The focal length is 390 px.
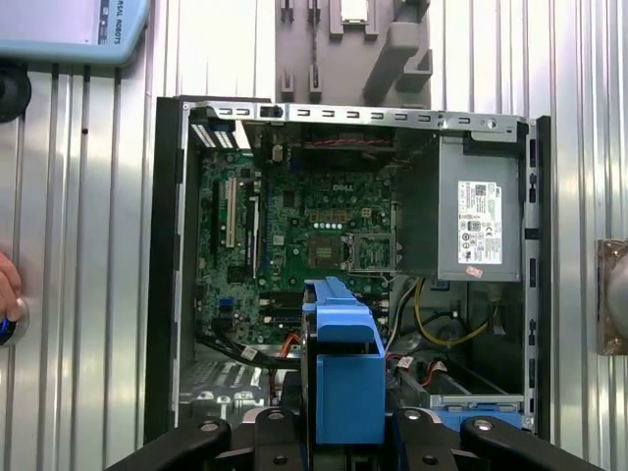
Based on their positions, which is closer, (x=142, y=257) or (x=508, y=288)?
(x=508, y=288)

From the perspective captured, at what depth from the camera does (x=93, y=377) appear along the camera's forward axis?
0.493 meters

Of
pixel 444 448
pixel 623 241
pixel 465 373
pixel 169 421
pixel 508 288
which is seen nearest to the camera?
pixel 444 448

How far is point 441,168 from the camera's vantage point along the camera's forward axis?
367 millimetres

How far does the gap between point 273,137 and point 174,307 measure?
0.200 m

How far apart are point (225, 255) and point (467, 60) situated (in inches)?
16.84

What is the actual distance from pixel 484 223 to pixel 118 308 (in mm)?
445

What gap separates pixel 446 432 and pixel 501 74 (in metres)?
0.569

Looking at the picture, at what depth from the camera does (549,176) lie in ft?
1.174

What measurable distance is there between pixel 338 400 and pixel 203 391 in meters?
0.288

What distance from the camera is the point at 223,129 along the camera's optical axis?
0.372 metres

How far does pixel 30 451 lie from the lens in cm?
48.4

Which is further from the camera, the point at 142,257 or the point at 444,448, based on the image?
the point at 142,257

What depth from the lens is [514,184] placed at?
0.369 meters

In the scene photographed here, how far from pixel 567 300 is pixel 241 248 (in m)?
0.451

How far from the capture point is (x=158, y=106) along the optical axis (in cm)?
33.6

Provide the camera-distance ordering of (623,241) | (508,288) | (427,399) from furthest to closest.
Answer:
1. (623,241)
2. (508,288)
3. (427,399)

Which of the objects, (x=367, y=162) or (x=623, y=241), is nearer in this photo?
(x=367, y=162)

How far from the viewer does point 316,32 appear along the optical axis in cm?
52.1

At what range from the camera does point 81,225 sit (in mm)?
501

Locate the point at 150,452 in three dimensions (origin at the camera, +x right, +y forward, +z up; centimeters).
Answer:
(-3.9, 9.3, -5.1)

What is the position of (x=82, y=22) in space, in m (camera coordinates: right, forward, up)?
(-0.287, 0.483, 0.273)

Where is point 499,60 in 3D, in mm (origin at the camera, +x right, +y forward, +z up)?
(265, 544, 254)
